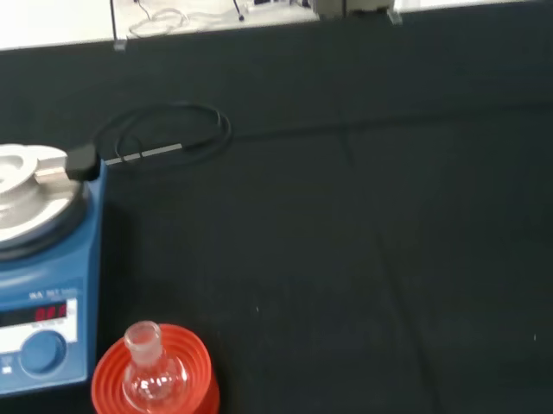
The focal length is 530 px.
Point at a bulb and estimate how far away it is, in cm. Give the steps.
Pixel: (154, 379)
Endpoints: (127, 366), (184, 368)
Apparent span = √((184 − 127)² + (368 − 366)²) = 57 px
Actual span ≈ 4.4 cm
Distance = focal length × actual span / apparent span = 530 × 4.4 / 57 = 40.9 cm
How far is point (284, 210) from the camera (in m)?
0.615
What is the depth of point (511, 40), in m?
0.872
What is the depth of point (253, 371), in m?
0.472
